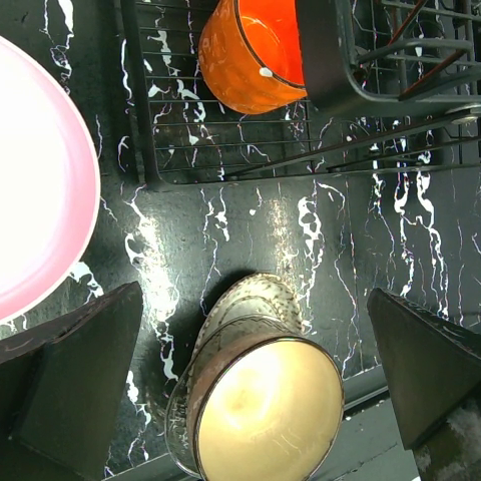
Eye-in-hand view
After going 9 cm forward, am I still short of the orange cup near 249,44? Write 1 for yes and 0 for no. 1
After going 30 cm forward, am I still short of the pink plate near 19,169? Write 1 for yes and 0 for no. 0
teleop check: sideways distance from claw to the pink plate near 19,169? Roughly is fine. left 17 cm
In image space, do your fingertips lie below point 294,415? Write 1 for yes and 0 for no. 0
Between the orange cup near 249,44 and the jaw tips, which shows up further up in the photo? the orange cup near 249,44
